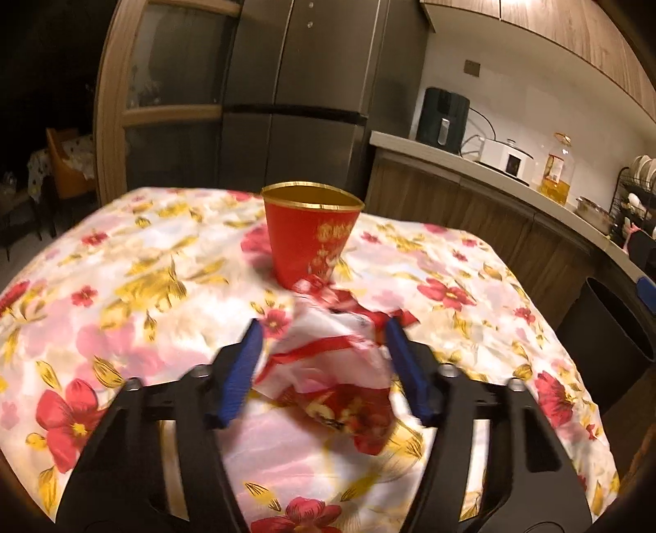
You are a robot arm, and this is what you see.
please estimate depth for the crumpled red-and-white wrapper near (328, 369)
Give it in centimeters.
10.1 centimeters

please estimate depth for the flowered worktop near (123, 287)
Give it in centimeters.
16.7 centimeters

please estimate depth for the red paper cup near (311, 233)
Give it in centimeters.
18.8 centimeters

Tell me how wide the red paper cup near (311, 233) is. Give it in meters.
0.071 meters

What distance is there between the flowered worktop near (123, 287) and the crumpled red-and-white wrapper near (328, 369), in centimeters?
19.3 centimeters

